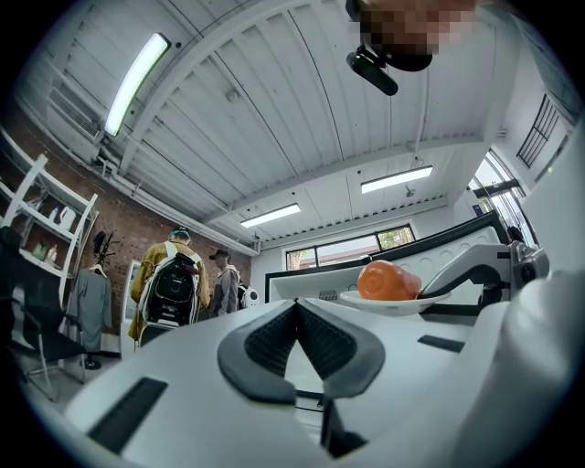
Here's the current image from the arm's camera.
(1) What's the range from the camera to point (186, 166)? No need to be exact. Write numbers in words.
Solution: One hundred sixty-six centimetres.
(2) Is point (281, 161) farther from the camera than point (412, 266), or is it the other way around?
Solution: Point (281, 161).
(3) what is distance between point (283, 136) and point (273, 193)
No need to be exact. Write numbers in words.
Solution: Eighty-six centimetres.
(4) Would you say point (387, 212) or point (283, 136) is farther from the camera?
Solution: Point (387, 212).
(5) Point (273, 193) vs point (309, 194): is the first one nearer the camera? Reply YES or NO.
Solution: YES.
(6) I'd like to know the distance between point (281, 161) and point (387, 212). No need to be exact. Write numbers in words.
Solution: Two hundred eighty centimetres.
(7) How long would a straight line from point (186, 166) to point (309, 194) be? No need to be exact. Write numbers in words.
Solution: Two hundred nine centimetres.
